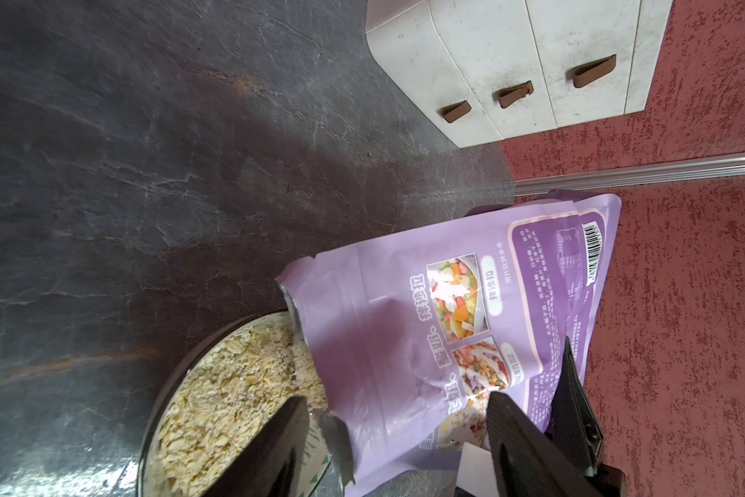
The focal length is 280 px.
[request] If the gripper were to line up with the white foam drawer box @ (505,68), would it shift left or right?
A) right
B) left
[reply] A) right
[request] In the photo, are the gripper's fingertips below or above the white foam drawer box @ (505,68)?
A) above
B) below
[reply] B) below
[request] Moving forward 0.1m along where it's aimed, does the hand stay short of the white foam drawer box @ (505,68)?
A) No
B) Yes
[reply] B) Yes
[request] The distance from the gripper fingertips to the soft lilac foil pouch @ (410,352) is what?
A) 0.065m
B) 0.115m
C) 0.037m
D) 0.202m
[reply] C) 0.037m
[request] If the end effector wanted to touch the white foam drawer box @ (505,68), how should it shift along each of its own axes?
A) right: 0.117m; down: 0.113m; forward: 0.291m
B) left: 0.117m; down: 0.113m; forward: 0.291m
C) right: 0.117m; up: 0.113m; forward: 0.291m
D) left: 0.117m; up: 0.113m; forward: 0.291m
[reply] C) right: 0.117m; up: 0.113m; forward: 0.291m
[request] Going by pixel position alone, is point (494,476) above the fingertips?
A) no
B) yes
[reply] A) no
